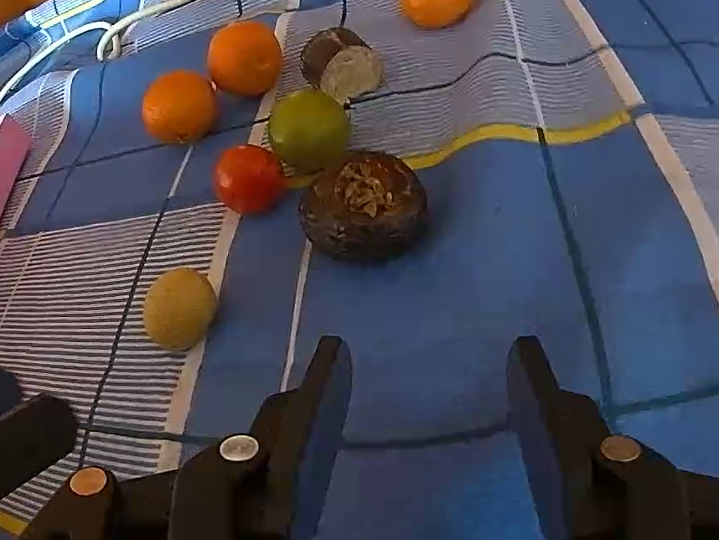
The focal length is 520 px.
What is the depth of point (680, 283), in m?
0.14
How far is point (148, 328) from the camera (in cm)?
15.7
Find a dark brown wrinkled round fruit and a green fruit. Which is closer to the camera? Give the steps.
Dark brown wrinkled round fruit: at (362, 211), depth ~ 16.2 cm
Green fruit: at (306, 128), depth ~ 19.2 cm
Depths: 16.2 < 19.2
Closer to the camera: dark brown wrinkled round fruit
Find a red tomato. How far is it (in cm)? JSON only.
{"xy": [250, 181], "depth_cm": 18.7}
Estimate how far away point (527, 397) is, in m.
0.10
